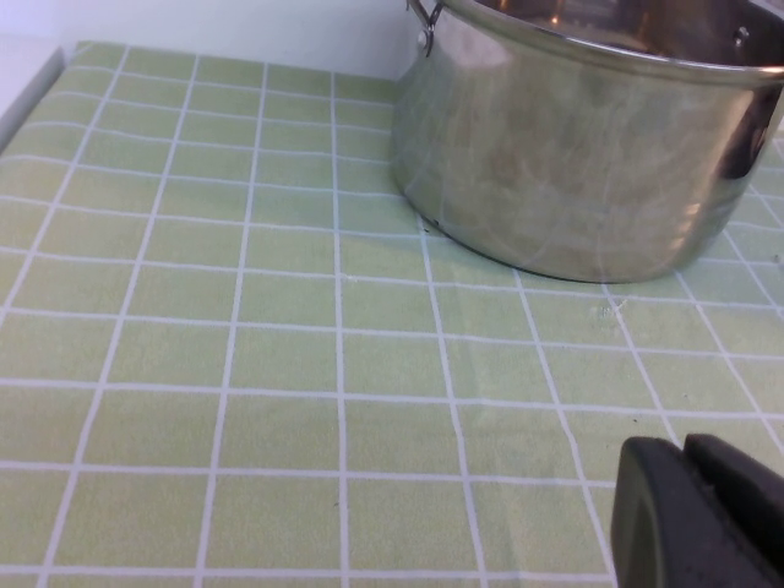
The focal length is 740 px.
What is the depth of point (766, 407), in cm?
35.4
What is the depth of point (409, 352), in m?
0.345
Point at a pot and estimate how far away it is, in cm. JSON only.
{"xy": [581, 140], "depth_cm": 34.8}
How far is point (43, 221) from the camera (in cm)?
38.1
